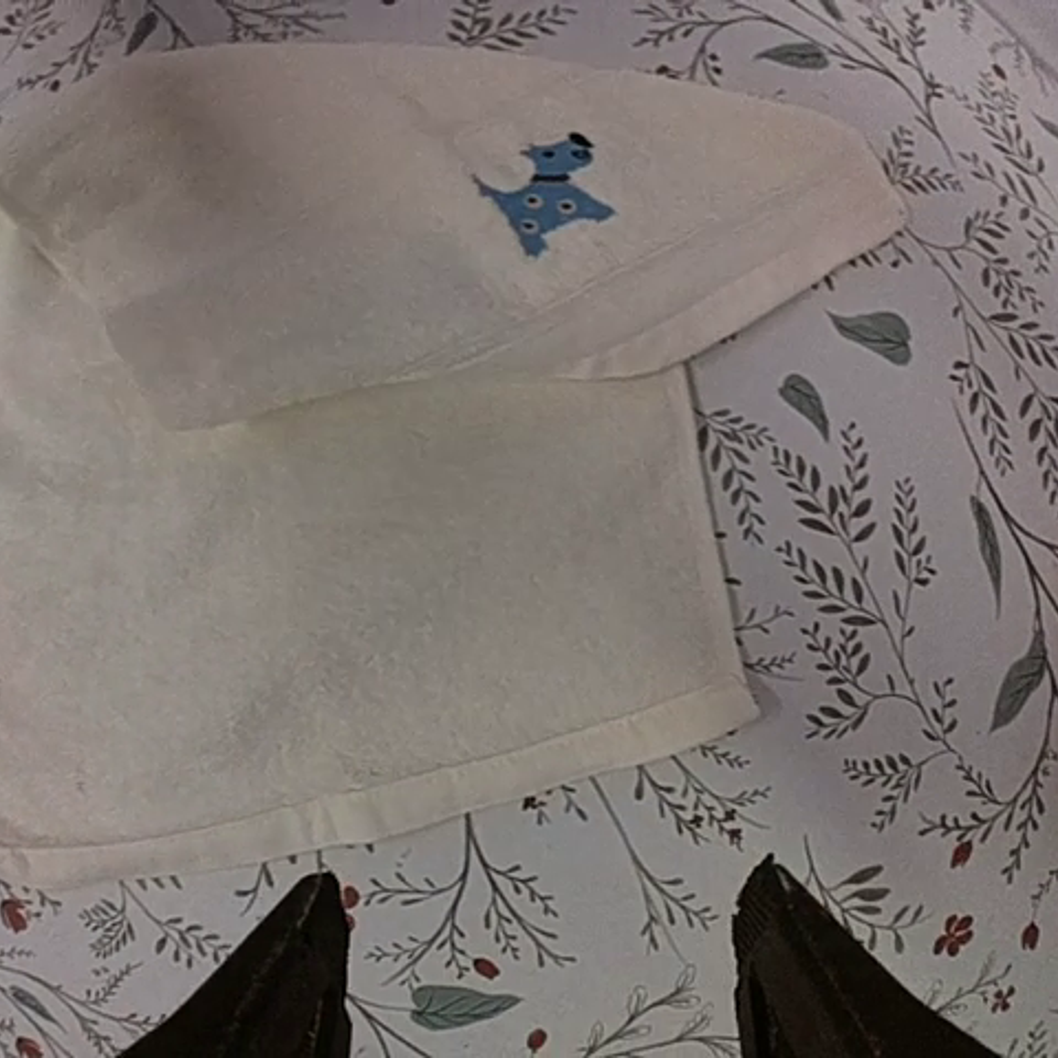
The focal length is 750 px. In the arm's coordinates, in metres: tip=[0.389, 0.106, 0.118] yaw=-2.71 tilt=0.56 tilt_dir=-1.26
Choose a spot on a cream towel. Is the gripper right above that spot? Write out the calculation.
Cream towel: pixel (364, 607)
Where the gripper would land: (511, 759)
Error right in the image ~ -0.040 m
Error up in the image ~ 0.043 m
Image right, in the arm's axes = (cos(yaw), sin(yaw)) = (cos(-2.71), sin(-2.71)) = (-0.908, -0.418)
Image up, in the arm's axes = (-sin(yaw), cos(yaw)) = (0.418, -0.908)
Move = error right * image right + error up * image up = -0.040 * (-0.908, -0.418) + 0.043 * (0.418, -0.908) = (0.054, -0.022) m
Target = tip + move = (0.389, 0.106) + (0.054, -0.022) = (0.443, 0.084) m
Distance to move = sqrt(0.054**2 + (-0.022)**2) = 0.058 m
Lined up (within 0.02 m)? 0.058 >= 0.02, so no
